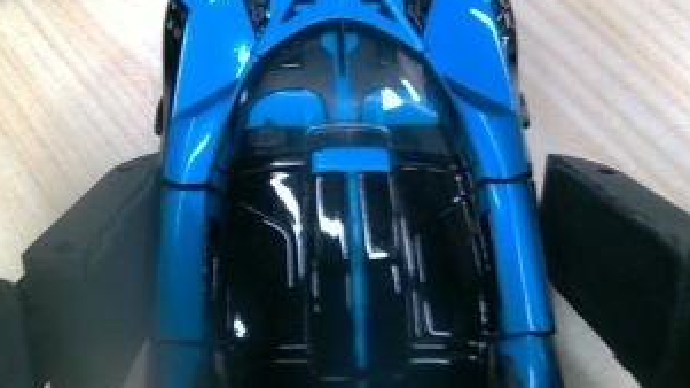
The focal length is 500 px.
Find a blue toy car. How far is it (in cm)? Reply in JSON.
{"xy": [354, 311], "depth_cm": 6.9}
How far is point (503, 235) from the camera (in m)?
0.07
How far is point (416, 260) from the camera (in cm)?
7.2
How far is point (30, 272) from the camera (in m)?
0.06
